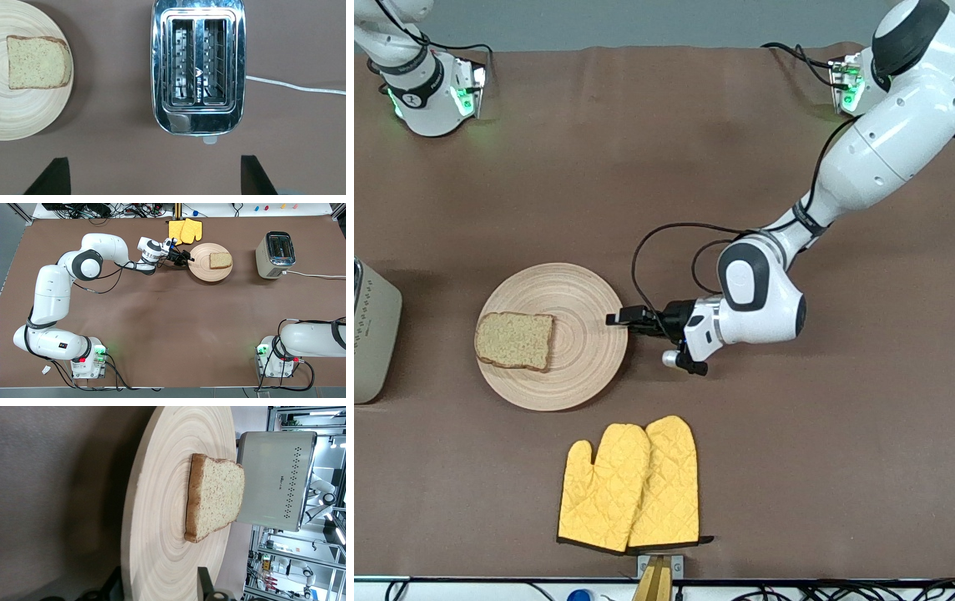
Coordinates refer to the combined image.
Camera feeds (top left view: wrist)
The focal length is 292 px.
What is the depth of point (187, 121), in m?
0.484
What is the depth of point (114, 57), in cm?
65.1
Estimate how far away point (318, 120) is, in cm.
66.4
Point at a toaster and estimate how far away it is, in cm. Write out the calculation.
Position in the image: (199, 62)
Opposite edges: (151, 60), (245, 60)
Apparent size = 245 - 151 = 94 px
Actual size ~ 15.4 cm
Distance = focal length * actual size / apparent size = 292 * 15.4 / 94 = 47.8 cm
